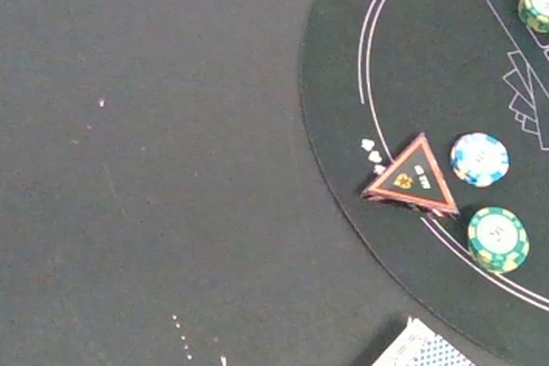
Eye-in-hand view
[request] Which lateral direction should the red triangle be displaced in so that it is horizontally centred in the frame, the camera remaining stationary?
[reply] left
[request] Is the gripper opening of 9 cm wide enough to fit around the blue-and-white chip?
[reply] yes
